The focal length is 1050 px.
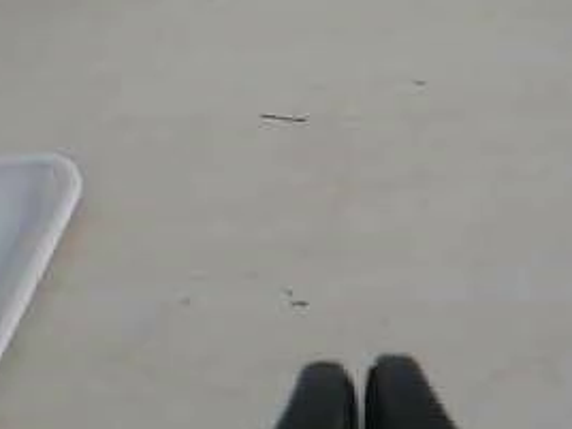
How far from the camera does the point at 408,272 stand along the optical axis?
0.389 meters

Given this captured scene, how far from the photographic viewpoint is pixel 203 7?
59.0cm

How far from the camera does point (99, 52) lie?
1.870 ft

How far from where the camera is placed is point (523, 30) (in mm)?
511

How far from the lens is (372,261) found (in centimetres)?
39.7

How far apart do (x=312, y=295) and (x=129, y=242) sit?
88 mm

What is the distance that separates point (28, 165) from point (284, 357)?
179mm

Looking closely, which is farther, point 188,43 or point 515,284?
point 188,43

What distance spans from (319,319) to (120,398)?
0.240 ft

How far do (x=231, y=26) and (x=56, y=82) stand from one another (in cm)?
9.6

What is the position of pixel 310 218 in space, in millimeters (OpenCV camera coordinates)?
(10, 2, 424)

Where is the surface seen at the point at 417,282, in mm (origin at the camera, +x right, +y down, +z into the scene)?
(48, 25, 384)

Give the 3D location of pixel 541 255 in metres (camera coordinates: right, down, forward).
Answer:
(0.094, 0.015, 0.383)

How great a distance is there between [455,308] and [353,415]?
0.892ft

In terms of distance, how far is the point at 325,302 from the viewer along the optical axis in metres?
0.385

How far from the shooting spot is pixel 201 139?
1.590 ft

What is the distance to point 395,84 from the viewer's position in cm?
49.3

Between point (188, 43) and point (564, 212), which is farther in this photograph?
point (188, 43)

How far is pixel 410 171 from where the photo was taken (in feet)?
1.431

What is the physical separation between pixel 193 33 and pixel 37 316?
0.215 m
